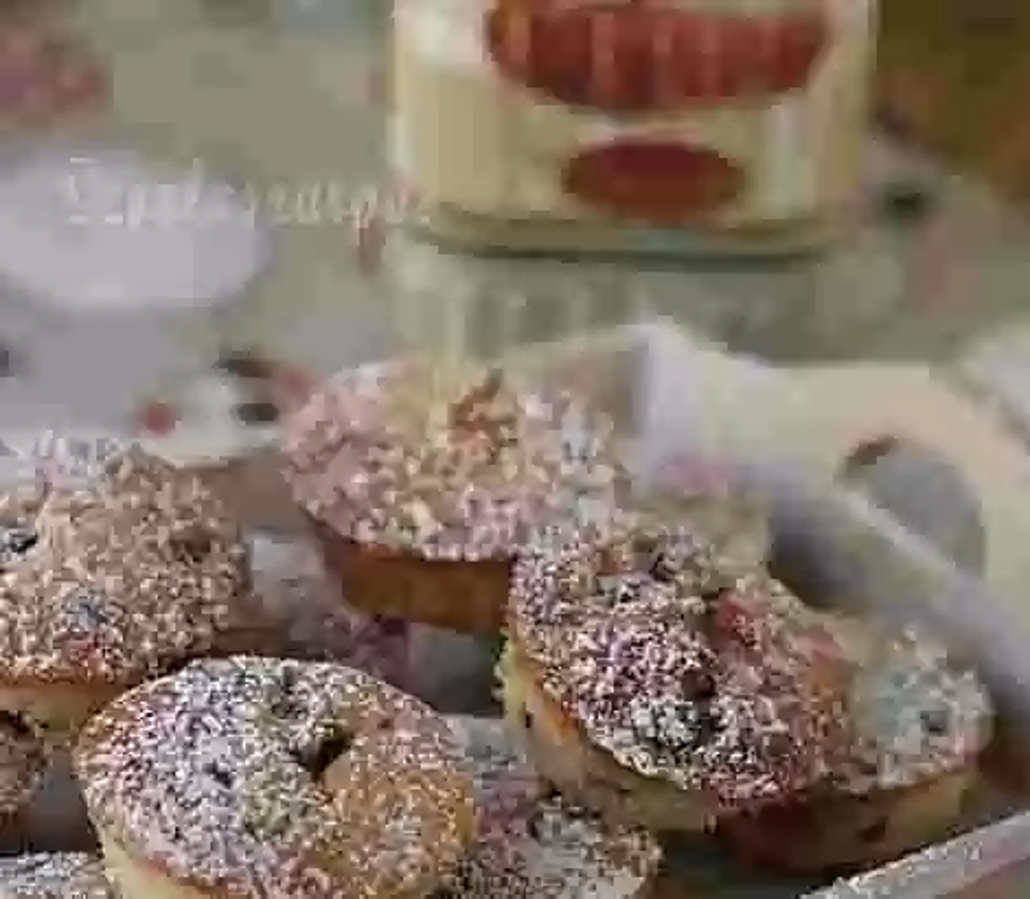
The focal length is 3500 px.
Looking at this photo, what's the depth of the muffin @ 667,680? Round it. Answer in a sentence.
The camera is 26 inches from the muffin @ 667,680.

gripper aperture needed for the muffin with dark chips @ 441,483? Round it. Answer in a sentence.
I'd say 3 inches.

How wide is the muffin @ 667,680, for grasping purposes? Round it. Tell me briefly.
Approximately 3 inches.

Using depth, how far is the muffin with dark chips @ 441,483 from the muffin @ 667,680? Round it. Tell me briefly.
Looks like 3 inches.

